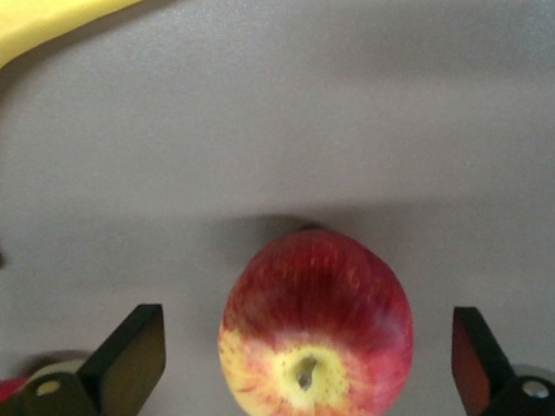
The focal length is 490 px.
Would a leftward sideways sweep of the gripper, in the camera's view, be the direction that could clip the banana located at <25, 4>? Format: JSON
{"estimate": "yes"}
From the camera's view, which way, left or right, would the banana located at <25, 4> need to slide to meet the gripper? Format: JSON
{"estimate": "right"}
